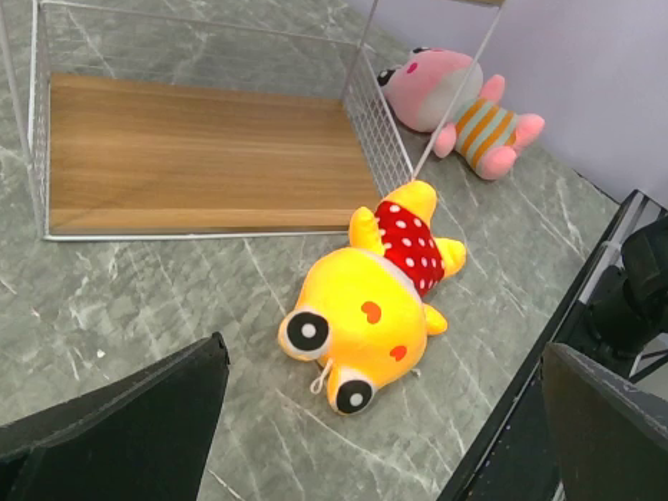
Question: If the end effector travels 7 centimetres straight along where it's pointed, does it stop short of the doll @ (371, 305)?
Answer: Yes.

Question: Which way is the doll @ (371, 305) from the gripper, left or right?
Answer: Left.

